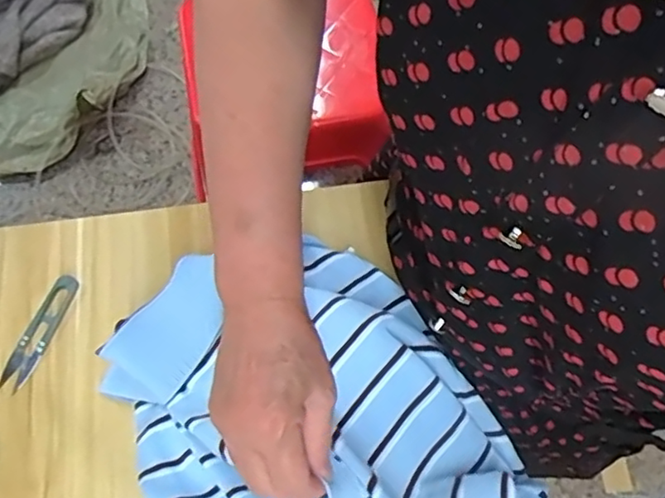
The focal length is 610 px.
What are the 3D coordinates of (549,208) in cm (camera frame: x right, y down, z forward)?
(7.8, -1.5, 21.8)

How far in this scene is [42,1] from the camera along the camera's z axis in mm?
1549

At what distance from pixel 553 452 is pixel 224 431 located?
0.925ft

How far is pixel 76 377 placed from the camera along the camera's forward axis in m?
0.508

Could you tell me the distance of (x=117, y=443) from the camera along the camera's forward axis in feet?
1.623

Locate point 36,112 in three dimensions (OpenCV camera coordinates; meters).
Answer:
(-0.690, -0.317, 1.484)

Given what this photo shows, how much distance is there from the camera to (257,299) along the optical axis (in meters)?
0.342

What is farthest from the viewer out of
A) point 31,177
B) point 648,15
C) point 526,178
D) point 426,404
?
point 31,177

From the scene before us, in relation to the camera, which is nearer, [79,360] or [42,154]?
[79,360]

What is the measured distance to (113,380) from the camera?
0.498 m

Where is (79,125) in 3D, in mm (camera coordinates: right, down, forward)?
(-576, -282, 1447)

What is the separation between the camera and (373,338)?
0.449 meters

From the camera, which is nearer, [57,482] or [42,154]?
[57,482]

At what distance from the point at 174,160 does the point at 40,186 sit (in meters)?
0.301

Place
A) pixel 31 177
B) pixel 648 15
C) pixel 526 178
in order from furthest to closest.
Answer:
pixel 31 177, pixel 526 178, pixel 648 15

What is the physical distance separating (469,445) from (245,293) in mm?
217

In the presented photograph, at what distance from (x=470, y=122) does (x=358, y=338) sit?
250 mm

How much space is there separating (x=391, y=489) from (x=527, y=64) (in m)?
0.323

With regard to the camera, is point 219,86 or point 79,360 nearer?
point 219,86

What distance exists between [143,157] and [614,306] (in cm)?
139.2

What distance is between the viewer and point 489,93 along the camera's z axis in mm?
218

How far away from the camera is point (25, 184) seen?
143.8 cm

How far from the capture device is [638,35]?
0.169 m
